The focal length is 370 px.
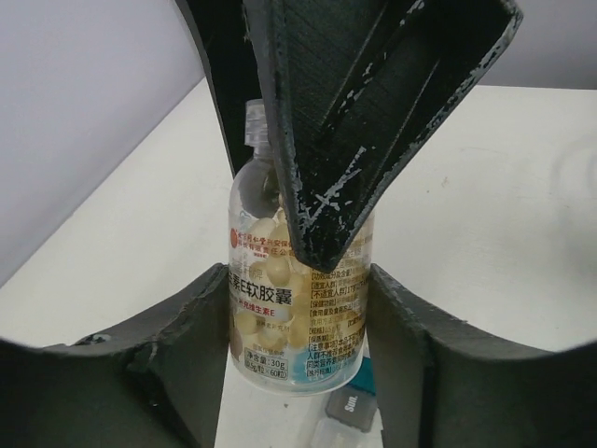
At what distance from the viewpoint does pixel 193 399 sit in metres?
0.094

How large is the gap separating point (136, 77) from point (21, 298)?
420 mm

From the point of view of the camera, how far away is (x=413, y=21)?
8.9 cm

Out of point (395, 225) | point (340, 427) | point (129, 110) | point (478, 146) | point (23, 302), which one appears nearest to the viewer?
point (340, 427)

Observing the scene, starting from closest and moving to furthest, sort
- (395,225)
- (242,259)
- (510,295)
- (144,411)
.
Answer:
(144,411), (242,259), (510,295), (395,225)

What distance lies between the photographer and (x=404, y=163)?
99 millimetres

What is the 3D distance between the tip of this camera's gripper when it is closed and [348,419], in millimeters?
200

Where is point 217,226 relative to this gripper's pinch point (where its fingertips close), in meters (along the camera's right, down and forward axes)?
(-0.109, -0.020, 0.341)

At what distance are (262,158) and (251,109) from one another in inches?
0.62

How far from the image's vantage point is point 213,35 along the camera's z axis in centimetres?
12.2

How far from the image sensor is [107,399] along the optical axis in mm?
57

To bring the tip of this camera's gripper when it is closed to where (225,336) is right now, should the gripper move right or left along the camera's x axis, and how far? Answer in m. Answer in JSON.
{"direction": "left", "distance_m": 0.026}

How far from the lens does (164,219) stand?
0.525 metres

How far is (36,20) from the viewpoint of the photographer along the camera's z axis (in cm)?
51.9

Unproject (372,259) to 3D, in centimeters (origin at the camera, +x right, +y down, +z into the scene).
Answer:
(8.1, 3.5, 40.1)

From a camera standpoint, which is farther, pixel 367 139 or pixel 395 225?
pixel 395 225

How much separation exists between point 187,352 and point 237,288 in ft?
0.111

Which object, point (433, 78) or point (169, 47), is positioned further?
point (169, 47)

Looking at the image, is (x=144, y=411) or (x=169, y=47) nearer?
(x=144, y=411)

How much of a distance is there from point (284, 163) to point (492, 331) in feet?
1.030

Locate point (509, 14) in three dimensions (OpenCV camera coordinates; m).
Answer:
(0.049, -0.050, 0.085)

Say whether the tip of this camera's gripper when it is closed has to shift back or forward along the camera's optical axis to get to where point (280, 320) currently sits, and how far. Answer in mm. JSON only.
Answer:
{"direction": "back", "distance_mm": 38}

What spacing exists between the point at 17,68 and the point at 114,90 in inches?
5.79

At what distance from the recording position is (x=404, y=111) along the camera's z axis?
0.319 feet

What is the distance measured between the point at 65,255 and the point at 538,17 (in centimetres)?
73.7

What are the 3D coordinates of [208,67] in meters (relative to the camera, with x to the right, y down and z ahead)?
(-0.031, -0.055, 0.126)

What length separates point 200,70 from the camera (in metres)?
0.791
